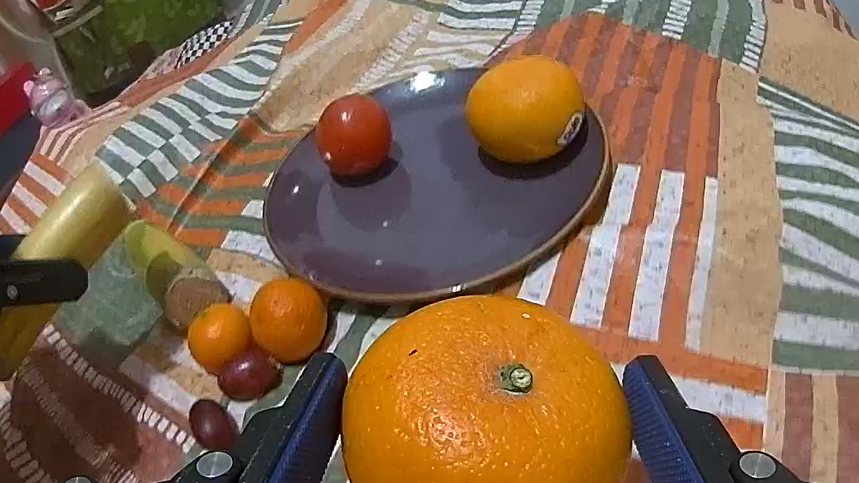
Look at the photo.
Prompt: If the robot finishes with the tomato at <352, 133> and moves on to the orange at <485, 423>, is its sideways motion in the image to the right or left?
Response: right

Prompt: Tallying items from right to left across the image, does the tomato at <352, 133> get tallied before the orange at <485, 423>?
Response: no

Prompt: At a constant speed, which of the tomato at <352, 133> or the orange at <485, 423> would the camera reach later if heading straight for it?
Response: the tomato

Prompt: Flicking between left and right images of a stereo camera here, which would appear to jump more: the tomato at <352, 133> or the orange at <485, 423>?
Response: the orange

